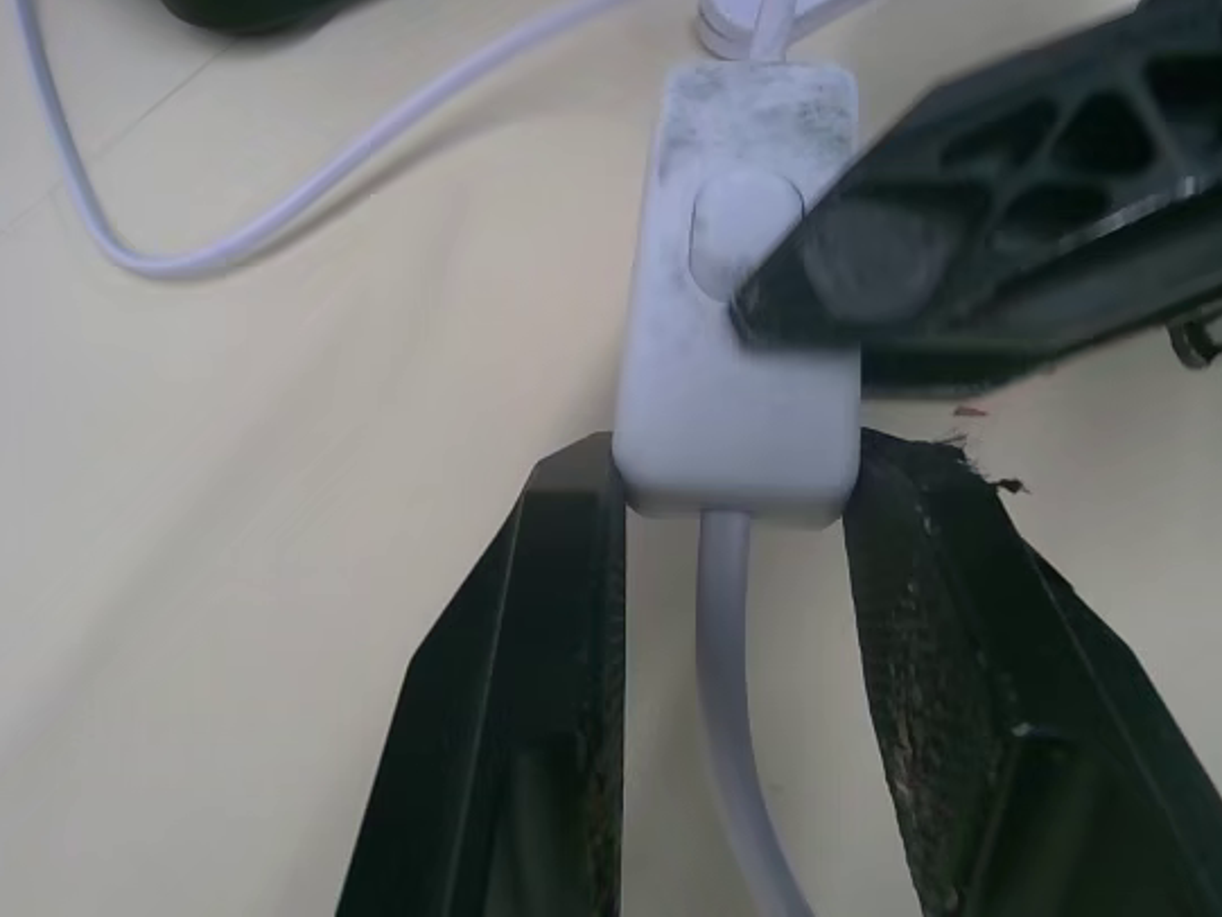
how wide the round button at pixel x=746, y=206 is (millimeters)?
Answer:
13 mm.
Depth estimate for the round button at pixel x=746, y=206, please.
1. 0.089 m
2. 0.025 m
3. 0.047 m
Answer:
1
